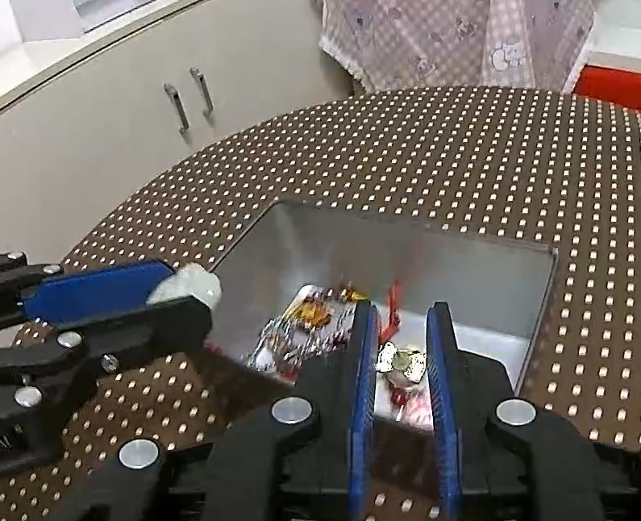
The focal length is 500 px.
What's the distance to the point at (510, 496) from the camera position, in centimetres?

about 6.3 centimetres

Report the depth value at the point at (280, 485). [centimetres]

about 6.9 centimetres

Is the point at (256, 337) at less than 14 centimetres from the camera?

no

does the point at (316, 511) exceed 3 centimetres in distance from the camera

yes

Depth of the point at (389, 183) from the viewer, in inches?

about 14.0 inches

